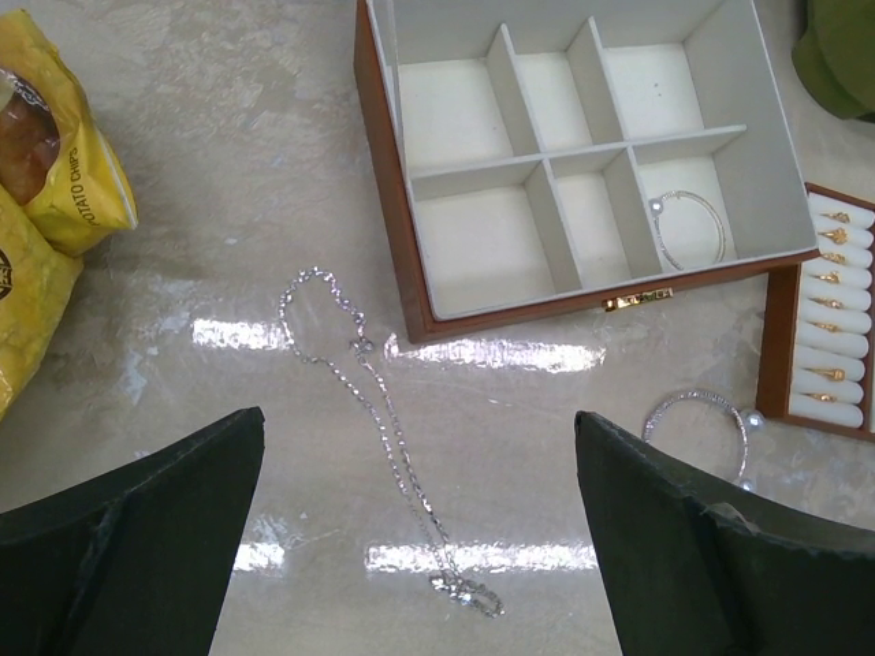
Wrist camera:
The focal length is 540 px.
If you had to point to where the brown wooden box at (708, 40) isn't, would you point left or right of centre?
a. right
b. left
b.
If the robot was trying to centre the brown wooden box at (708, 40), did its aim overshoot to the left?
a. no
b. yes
b.
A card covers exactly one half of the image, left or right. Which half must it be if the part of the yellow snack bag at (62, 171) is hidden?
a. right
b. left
b.
